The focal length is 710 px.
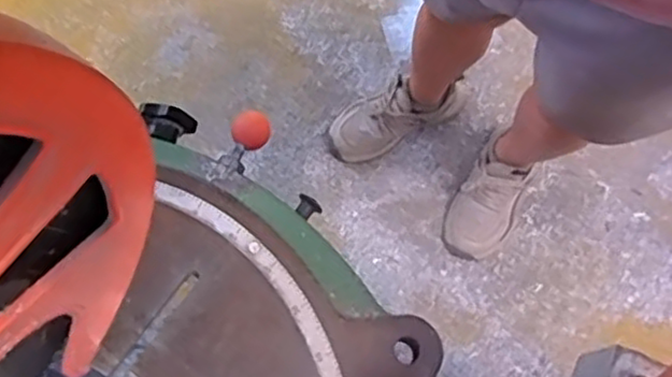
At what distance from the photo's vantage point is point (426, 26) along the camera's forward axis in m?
1.022

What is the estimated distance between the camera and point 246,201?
1.652ft

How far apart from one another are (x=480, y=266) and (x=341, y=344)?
862mm

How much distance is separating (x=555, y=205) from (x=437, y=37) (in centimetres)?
48.5

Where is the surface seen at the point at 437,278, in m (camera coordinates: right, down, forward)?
(0.169, 0.149, 1.289)

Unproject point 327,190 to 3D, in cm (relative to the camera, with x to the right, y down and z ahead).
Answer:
(-2.1, -0.1, 130.2)

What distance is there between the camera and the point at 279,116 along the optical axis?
1350 millimetres

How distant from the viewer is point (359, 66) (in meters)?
1.391

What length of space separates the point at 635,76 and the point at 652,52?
0.053 metres

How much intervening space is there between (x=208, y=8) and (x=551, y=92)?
83.0 cm

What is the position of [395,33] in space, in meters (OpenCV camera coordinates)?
(0.115, -0.315, 1.411)

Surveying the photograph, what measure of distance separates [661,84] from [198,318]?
0.446 meters

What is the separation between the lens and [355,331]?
47.5 cm

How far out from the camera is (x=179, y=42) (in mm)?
1387

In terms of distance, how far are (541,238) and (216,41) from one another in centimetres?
71.8

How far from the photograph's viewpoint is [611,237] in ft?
4.329

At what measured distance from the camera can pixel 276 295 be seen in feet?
1.562

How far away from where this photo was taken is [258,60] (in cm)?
138.6
